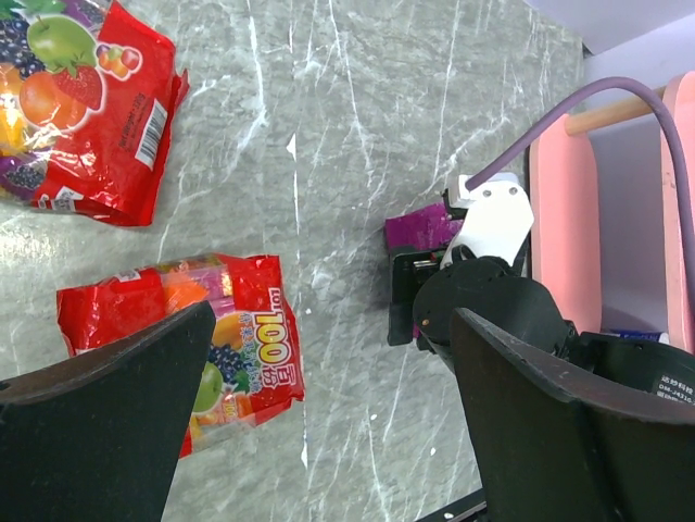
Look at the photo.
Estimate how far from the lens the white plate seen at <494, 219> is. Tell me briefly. Estimated at 0.295 metres.
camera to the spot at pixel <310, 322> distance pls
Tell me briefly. 0.422 metres.
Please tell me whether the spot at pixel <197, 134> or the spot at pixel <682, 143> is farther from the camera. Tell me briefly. The spot at pixel <682, 143>.
